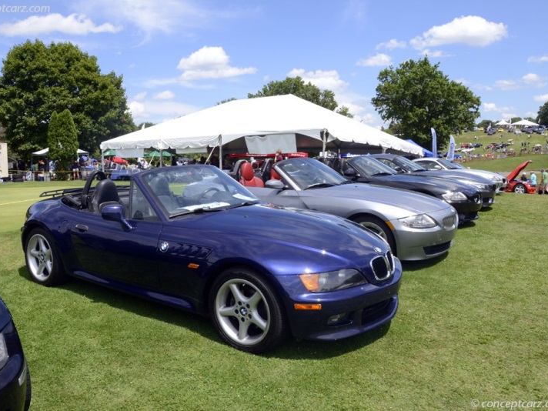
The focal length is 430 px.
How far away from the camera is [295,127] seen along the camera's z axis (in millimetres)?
13261

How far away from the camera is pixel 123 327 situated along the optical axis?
3.64 metres

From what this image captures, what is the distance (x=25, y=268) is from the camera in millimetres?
5482

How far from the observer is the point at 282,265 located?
118 inches

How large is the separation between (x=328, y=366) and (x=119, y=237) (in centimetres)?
213

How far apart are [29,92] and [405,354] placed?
140 ft

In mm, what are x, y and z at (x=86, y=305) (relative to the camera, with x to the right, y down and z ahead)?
(-1848, 983, 4188)

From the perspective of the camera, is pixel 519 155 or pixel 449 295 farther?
pixel 519 155

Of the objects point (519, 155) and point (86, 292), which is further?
point (519, 155)

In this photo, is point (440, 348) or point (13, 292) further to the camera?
point (13, 292)

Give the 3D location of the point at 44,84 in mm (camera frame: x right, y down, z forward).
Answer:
(-20307, -10713, 37428)

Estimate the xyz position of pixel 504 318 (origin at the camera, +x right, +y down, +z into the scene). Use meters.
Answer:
(2.08, 1.02, 3.95)

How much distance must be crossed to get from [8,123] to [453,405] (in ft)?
144

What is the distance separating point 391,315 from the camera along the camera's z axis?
3397mm

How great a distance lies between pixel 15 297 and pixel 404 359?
3847 mm

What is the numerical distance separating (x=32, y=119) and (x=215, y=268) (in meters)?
40.1

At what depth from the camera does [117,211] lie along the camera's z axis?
3803 millimetres

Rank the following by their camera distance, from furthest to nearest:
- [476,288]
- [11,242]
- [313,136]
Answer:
[313,136], [11,242], [476,288]

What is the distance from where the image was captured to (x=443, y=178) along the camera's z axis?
9508mm

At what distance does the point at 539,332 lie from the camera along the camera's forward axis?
11.9 feet

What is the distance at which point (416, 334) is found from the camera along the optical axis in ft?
11.7

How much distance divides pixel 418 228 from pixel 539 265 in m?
1.80

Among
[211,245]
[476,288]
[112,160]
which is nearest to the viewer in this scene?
[211,245]
